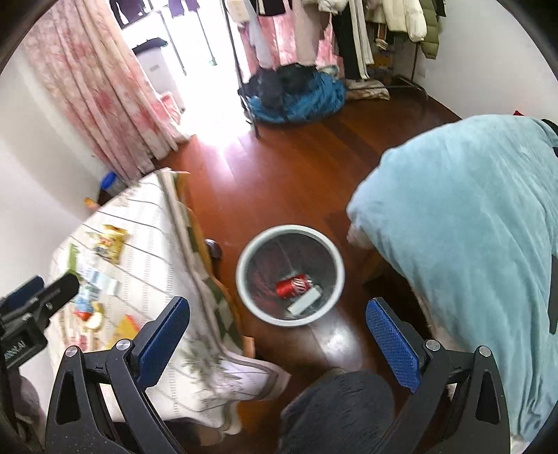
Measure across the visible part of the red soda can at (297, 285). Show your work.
Actual size ~ 11.8 cm
Edges: (276, 293), (311, 280)
Apparent size = sqrt((311 - 276)**2 + (293 - 280)**2) = 37 px
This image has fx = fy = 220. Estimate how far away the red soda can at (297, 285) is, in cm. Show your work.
Distance from the camera = focal length * actual size / apparent size = 220 * 11.8 / 37 = 70.2 cm
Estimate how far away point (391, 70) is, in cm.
123.4
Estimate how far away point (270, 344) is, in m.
0.654
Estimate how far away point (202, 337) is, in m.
0.342
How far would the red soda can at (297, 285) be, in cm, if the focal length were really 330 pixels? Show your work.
Distance from the camera = focal length * actual size / apparent size = 330 * 11.8 / 37 = 105.2 cm
